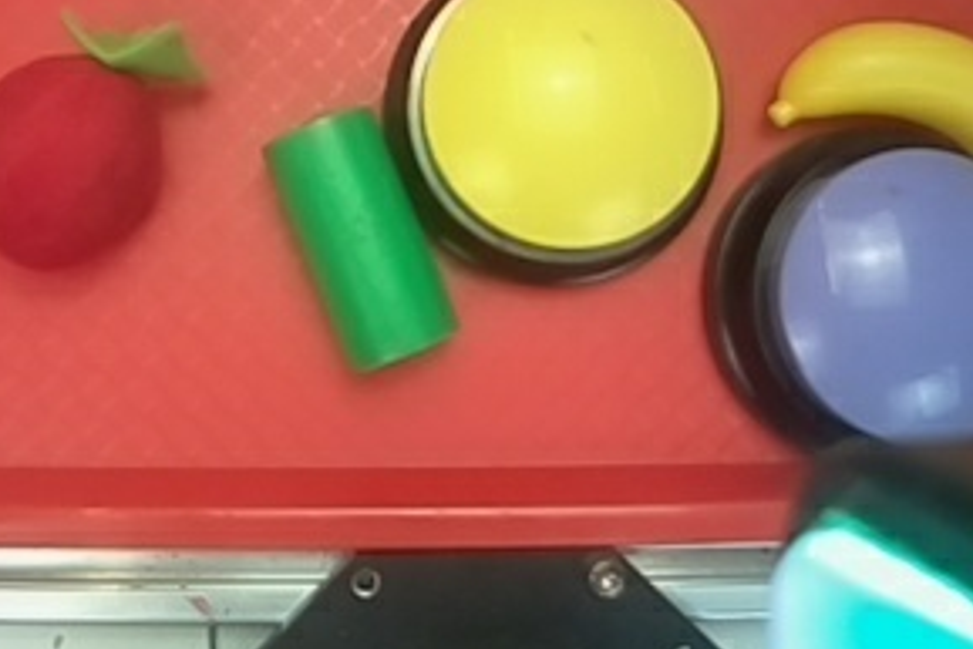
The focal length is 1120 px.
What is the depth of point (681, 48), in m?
0.259
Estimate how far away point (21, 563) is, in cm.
27.9
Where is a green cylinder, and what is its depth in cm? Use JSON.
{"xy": [358, 243], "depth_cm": 26.5}
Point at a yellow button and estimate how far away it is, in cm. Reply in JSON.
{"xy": [560, 99], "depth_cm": 25.7}
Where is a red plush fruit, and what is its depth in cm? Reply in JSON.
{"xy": [65, 163], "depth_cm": 25.6}
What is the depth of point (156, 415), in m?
0.282
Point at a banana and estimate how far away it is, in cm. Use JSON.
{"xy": [947, 92], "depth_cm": 27.4}
